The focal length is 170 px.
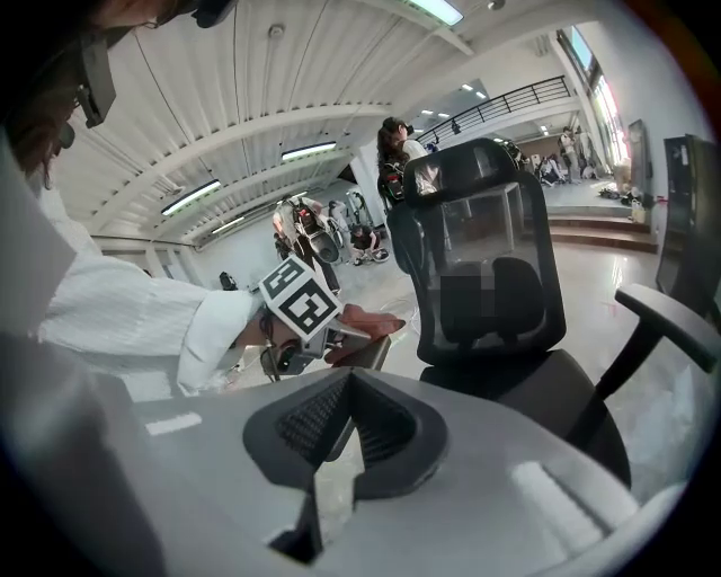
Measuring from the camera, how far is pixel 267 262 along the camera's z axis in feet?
17.408

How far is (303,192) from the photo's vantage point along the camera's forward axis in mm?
5341

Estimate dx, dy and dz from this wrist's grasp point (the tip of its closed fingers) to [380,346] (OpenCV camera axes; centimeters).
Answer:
(5.1, 6.3, 18.8)

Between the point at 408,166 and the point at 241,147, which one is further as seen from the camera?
the point at 241,147

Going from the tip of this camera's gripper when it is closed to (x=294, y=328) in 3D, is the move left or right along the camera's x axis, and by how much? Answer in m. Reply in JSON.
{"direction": "left", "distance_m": 0.064}

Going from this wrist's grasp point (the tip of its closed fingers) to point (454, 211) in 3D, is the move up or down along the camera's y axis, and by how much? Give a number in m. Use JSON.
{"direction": "up", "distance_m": 0.279}

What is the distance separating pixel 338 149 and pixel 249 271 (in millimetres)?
4650

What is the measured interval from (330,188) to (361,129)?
2596mm

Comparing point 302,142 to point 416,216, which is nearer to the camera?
point 416,216

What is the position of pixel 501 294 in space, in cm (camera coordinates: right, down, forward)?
(42.7, 3.7, 40.7)

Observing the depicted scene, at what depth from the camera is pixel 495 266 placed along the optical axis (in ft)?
1.371

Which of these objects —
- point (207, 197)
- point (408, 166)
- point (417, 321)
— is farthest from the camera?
point (207, 197)

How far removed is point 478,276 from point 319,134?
427.6 centimetres

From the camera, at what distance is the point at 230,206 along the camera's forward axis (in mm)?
4252

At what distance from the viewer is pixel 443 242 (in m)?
0.492

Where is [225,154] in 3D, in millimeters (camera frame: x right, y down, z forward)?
(-2289, -2245, 2127)

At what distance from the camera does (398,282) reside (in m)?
2.176

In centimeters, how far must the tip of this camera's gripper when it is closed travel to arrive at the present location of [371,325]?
20.6

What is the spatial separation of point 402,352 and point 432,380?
67.3 cm

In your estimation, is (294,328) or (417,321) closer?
(294,328)

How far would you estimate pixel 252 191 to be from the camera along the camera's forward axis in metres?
4.155

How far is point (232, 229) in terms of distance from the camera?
4852 mm

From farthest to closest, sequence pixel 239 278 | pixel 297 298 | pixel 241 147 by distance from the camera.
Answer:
pixel 239 278 > pixel 241 147 > pixel 297 298

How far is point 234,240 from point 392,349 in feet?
19.360

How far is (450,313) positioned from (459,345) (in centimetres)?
11.5

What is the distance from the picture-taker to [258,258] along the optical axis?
518.8 centimetres

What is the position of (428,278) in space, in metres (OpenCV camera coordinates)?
(0.229, -0.010, 0.510)
